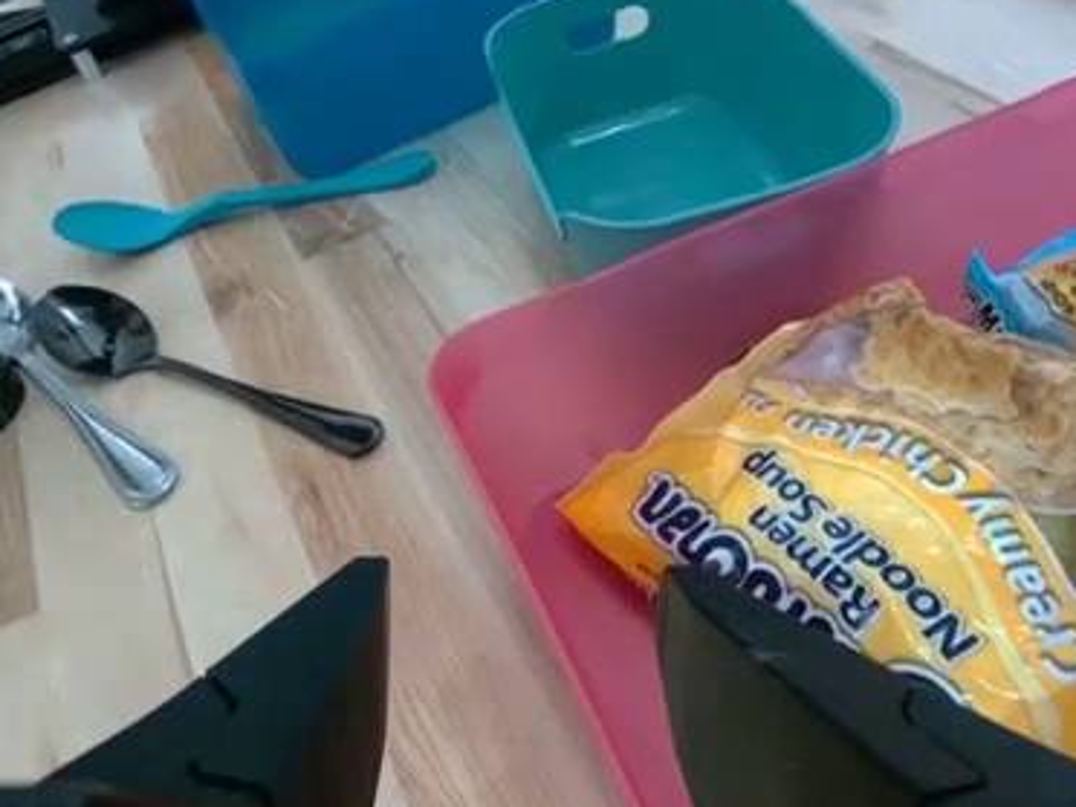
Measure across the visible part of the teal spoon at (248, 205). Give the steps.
Actual span ≈ 17.1 cm
Edge pixels: (60, 235), (426, 178)
Span in the image = sqrt((426 - 60)^2 + (235 - 178)^2) = 370 px
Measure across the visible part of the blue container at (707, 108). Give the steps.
Actual span ≈ 12.5 cm
Edge pixels: (526, 152), (826, 30)
Span in the image = sqrt((826 - 526)^2 + (152 - 30)^2) = 324 px
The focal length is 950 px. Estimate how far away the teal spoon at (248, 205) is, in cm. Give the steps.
Distance = focal length * actual span / span in the image = 950 * 17.1 / 370 = 43.9 cm
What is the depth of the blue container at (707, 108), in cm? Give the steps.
Distance = focal length * actual span / span in the image = 950 * 12.5 / 324 = 36.7 cm
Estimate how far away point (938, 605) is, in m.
0.189
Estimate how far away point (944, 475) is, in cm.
20.9
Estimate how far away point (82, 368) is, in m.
0.377
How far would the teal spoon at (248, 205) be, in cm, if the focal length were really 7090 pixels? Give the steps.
Distance = focal length * actual span / span in the image = 7090 * 17.1 / 370 = 327.7 cm
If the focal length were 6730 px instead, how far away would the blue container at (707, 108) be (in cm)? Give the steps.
Distance = focal length * actual span / span in the image = 6730 * 12.5 / 324 = 259.6 cm
